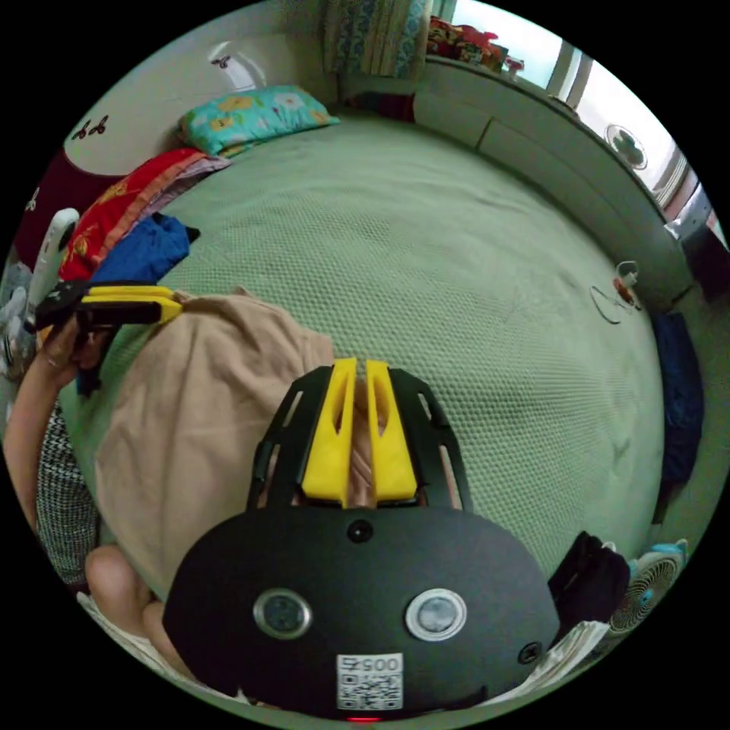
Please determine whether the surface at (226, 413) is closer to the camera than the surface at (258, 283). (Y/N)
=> Y
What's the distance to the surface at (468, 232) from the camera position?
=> 30.5 cm
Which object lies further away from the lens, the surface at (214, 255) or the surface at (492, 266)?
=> The surface at (492, 266)
